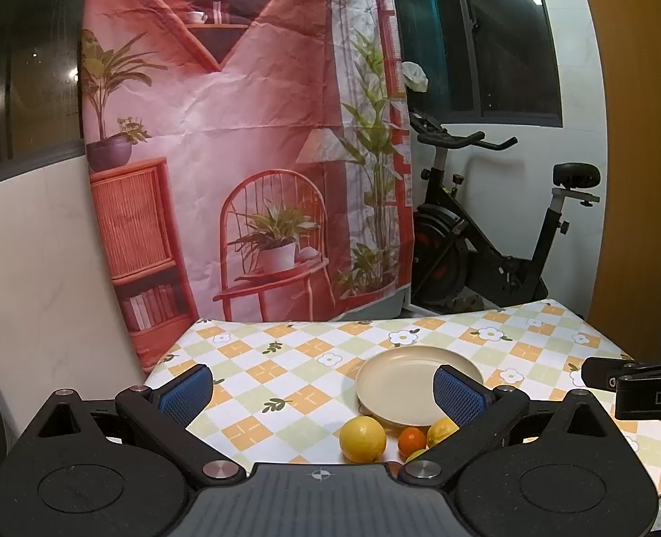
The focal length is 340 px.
Please report the distance between the lens and point (x=546, y=43). (Unit: meters) Number only.
Answer: 1.13
How far away from the viewer does point (x=102, y=528) sit (meters)? Number only.
Answer: 0.03
Do you think point (x=372, y=165) or point (x=188, y=117) is closer to the camera?
Answer: point (x=188, y=117)
